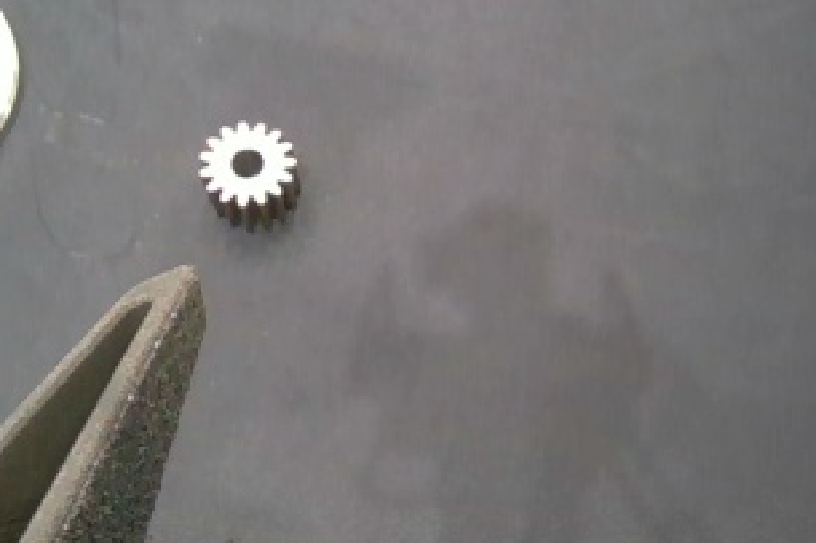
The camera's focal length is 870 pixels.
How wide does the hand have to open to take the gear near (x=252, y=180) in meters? 0.040
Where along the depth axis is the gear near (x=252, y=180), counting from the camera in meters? 0.383
